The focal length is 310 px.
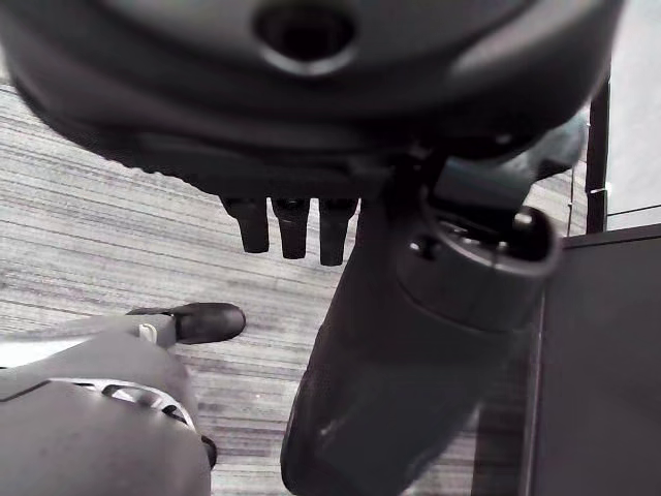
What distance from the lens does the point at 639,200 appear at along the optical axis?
79.6 cm

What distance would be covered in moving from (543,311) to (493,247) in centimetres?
54.2

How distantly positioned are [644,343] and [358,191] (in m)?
0.484

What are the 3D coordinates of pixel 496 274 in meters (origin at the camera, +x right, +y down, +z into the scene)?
(0.033, 0.003, 0.062)

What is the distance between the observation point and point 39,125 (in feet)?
1.708

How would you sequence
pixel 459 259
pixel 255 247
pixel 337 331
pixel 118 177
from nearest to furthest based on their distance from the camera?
1. pixel 459 259
2. pixel 337 331
3. pixel 255 247
4. pixel 118 177

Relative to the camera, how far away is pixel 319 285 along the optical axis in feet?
2.120

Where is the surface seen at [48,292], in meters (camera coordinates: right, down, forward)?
(-0.473, 0.053, 0.511)

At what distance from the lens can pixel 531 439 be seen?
479 millimetres

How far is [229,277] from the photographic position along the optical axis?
23.42 inches

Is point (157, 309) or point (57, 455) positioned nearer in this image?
point (57, 455)

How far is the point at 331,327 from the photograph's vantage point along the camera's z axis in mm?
95

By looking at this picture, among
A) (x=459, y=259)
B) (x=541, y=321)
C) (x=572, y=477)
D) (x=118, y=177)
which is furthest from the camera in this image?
(x=118, y=177)

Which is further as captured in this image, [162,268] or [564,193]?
[564,193]

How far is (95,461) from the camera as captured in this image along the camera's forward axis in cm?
9.6

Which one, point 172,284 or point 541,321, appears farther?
point 172,284

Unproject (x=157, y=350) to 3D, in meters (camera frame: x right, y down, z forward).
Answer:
(-0.113, 0.059, 0.201)

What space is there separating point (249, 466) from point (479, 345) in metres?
0.659

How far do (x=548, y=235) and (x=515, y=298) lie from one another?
0.051 feet

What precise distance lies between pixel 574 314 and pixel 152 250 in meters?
0.699

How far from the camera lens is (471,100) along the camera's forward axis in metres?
0.047

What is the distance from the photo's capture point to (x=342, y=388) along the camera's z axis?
88 millimetres

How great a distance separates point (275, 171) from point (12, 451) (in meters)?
0.116
